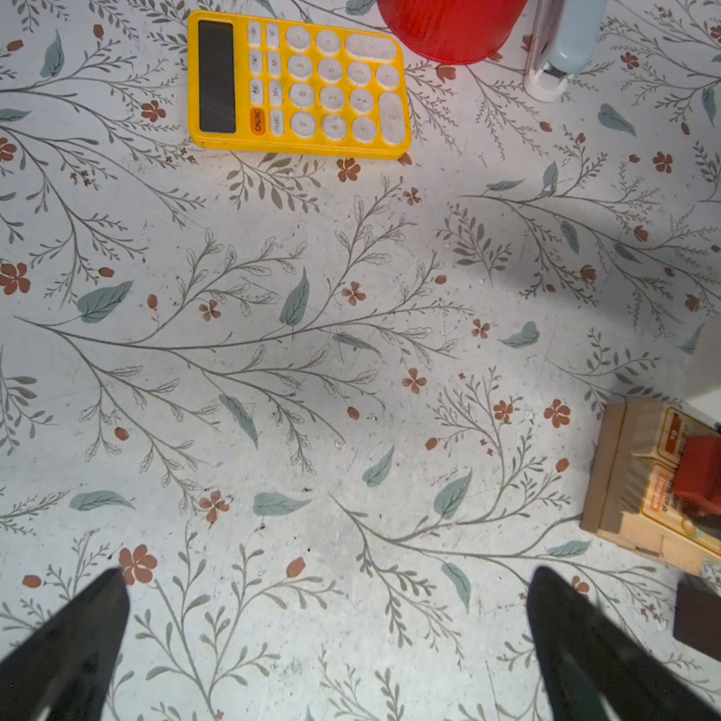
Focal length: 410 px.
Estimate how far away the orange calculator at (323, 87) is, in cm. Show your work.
Real size ≈ 13.8 cm
Edge pixels: (188, 78), (405, 93)
Size in pixels = sqrt((405 - 188)^2 + (93 - 78)^2) = 218 px
Distance = focal length * real size / size in pixels = 410 * 13.8 / 218 = 26.0 cm
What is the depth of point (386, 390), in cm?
24.3
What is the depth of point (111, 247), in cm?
23.9
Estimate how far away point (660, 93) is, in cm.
30.7
